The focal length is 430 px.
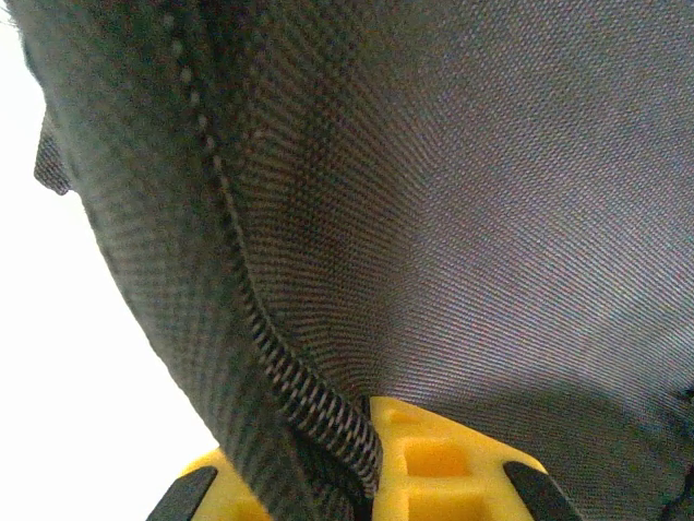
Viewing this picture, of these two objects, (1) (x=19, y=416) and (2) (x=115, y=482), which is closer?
(1) (x=19, y=416)

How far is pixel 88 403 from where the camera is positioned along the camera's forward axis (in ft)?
0.526

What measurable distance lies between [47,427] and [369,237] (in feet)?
0.483

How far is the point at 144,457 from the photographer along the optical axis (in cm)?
17.7

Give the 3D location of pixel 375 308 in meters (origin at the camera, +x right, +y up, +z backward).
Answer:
(0.007, -0.012, -0.102)

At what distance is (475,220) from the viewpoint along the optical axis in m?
0.110

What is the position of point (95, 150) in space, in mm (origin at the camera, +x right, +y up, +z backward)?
(-26, 12, -45)

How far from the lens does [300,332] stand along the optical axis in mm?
79

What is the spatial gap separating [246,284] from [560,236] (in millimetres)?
96

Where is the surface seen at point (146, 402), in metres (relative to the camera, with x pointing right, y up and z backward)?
(-0.080, -0.057, -0.169)

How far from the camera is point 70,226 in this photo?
139 millimetres

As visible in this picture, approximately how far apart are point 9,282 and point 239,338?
0.423ft

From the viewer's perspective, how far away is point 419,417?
3.08 inches

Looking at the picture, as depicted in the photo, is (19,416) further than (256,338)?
Yes

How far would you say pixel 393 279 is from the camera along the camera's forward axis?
10.5 cm

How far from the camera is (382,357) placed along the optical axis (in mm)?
106

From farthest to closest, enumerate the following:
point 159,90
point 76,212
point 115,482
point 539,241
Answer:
point 115,482, point 76,212, point 539,241, point 159,90

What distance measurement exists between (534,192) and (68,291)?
15.1cm

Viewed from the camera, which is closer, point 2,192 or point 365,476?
point 365,476

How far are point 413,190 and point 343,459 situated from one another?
6.3 centimetres

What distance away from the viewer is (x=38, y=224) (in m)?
0.135

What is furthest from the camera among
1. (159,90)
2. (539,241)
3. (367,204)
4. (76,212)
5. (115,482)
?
(115,482)

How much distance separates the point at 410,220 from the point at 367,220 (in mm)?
14
